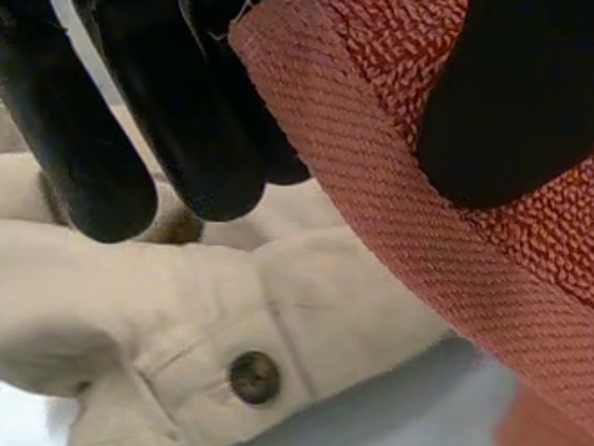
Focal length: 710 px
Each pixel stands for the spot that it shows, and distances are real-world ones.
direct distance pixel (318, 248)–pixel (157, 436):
0.11 metres
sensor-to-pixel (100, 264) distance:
0.28 metres
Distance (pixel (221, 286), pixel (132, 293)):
0.04 metres
